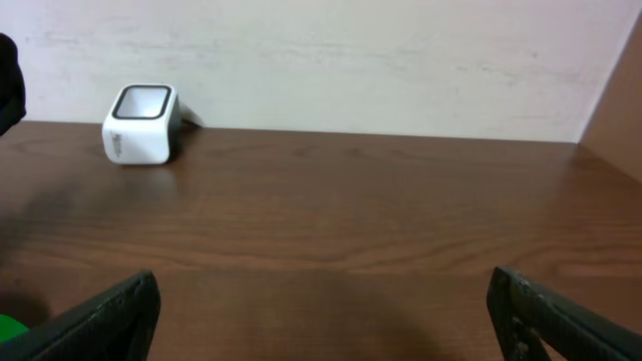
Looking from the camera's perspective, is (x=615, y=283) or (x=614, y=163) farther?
(x=614, y=163)

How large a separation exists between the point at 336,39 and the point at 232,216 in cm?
32.8

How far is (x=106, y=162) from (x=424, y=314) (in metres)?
0.469

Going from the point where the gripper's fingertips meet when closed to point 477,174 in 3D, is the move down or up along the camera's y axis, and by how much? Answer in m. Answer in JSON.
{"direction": "up", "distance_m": 0.041}

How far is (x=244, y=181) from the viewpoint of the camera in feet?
1.486

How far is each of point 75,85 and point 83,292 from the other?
0.431 meters

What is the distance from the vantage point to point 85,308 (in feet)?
0.240

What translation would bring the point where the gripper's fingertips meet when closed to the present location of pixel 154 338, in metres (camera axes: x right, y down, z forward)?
(-0.127, 0.089, 0.156)

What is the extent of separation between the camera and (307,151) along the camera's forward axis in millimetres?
539

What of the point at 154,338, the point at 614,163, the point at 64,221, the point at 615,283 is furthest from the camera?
the point at 614,163

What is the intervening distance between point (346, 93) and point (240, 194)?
0.880ft

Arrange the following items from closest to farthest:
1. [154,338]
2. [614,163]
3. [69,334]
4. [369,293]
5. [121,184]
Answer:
[69,334]
[154,338]
[369,293]
[121,184]
[614,163]

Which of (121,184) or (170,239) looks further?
(121,184)

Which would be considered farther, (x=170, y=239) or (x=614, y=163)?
(x=614, y=163)

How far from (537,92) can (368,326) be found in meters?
0.540

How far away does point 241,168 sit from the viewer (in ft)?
1.574

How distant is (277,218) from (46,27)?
0.489m

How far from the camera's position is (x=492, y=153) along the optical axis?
57.2 centimetres

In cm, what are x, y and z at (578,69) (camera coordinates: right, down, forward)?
(44.9, -18.9, 55.6)

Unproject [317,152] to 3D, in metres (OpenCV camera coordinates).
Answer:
(-0.001, -0.043, 0.538)

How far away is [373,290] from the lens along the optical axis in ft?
0.996

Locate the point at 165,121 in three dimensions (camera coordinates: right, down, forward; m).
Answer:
(-0.213, -0.080, 0.450)

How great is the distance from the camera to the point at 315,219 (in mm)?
389

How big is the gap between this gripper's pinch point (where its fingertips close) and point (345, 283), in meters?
0.225

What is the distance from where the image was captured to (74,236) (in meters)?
0.342

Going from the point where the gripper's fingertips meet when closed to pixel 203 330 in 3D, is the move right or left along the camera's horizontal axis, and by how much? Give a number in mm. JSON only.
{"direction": "left", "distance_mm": 92}

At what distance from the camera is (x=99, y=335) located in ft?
0.244
